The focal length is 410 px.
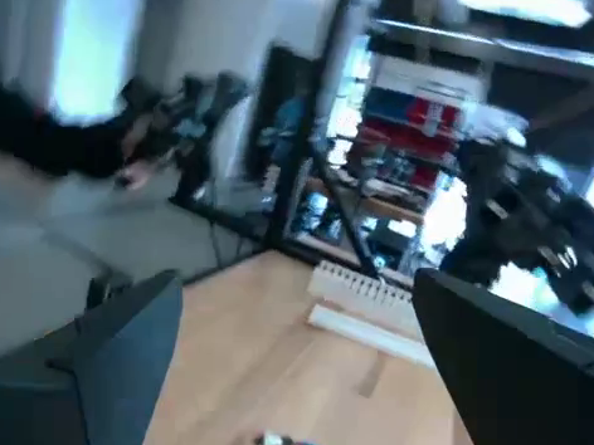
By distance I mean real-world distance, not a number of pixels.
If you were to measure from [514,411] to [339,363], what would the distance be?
1.774ft

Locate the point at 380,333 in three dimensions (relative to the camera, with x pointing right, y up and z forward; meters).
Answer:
(0.137, -0.183, 0.679)

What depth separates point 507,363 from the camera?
2.93 inches

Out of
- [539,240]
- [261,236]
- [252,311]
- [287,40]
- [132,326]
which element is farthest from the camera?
[287,40]

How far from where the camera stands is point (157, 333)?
0.085 m

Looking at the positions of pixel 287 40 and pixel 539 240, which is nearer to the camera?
pixel 539 240

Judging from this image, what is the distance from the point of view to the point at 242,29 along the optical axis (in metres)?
3.040

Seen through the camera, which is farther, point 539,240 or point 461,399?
point 539,240

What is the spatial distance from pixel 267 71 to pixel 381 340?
2731 millimetres

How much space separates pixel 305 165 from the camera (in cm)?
82.8

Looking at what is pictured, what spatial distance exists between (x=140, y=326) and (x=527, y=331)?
7.0cm

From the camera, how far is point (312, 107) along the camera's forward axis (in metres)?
0.799

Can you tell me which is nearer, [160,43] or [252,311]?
[252,311]

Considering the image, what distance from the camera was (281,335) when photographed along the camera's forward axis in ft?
2.043

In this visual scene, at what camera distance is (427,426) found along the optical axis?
1.643 feet

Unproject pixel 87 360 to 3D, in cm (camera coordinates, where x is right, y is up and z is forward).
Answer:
(-3.1, -2.1, 5.9)

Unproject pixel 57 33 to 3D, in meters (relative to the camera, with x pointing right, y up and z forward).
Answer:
(-1.612, 1.275, 2.640)

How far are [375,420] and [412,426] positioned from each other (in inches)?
1.81

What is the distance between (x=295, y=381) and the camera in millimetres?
515

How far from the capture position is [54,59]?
2688mm

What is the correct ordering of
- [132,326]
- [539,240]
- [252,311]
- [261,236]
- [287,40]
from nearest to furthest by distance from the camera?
[132,326] < [539,240] < [252,311] < [261,236] < [287,40]

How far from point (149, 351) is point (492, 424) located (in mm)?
68

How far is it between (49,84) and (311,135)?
2700 mm
